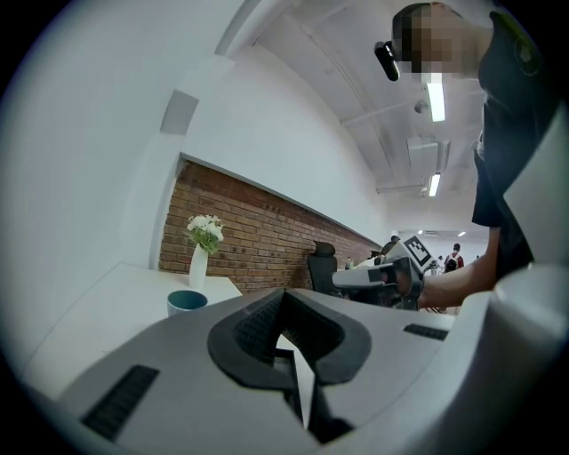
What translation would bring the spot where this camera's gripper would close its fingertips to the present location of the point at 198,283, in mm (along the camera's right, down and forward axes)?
(-378, 196, 395)

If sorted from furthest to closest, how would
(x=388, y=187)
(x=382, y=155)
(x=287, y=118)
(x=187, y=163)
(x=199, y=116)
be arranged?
1. (x=388, y=187)
2. (x=382, y=155)
3. (x=287, y=118)
4. (x=187, y=163)
5. (x=199, y=116)

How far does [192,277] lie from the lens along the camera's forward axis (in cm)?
49.5

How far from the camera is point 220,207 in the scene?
89.7cm

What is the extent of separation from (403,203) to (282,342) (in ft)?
17.887

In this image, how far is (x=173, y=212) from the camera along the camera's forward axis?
70.0 cm

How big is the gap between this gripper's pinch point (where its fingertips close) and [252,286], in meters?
1.101

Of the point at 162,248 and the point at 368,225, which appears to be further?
the point at 368,225

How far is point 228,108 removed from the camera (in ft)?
2.348

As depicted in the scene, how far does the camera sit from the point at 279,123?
1.004m

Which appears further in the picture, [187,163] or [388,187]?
[388,187]

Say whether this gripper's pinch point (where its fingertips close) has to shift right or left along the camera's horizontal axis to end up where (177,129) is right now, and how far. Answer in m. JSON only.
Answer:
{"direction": "left", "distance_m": 0.559}

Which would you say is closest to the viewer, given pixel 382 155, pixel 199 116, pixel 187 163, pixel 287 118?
pixel 199 116

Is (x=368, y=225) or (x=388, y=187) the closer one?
(x=368, y=225)

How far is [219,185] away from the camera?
34.58 inches

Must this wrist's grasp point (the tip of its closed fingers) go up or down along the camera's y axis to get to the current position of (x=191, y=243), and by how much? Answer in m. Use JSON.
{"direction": "down", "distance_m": 0.057}

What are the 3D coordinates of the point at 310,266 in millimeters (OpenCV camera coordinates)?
(255, 376, 1218)

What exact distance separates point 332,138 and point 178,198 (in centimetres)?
187.8

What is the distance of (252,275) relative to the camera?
3.516 ft

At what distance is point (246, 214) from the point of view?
3.369 ft

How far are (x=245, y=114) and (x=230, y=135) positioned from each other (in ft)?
0.784

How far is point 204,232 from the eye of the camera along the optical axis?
1.679 ft

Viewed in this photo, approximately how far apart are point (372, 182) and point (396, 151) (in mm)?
903

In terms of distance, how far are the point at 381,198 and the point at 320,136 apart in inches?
128.24

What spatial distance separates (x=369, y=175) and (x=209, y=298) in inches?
133.94

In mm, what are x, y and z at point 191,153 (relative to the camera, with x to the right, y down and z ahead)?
(-524, -417, 624)

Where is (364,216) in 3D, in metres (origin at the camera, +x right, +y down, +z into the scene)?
(1.599, -0.193, 2.402)
